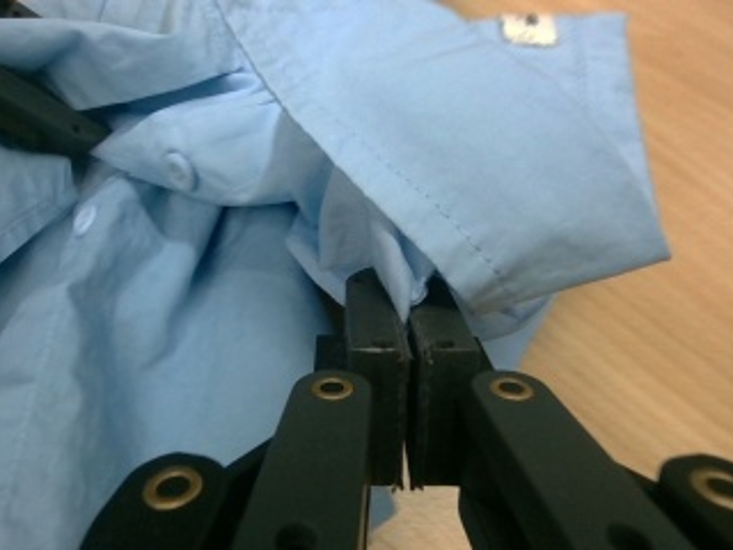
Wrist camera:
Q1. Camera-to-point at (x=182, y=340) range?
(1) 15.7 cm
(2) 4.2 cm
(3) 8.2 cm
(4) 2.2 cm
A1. 1

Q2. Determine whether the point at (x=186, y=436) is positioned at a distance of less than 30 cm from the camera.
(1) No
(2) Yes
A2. 2

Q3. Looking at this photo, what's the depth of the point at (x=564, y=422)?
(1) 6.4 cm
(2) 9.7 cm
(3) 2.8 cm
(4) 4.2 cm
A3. 1

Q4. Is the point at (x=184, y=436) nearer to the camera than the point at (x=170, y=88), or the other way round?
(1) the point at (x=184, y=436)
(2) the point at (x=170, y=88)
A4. 1

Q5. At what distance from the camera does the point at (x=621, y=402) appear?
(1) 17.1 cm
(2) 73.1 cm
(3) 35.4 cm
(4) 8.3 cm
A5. 1

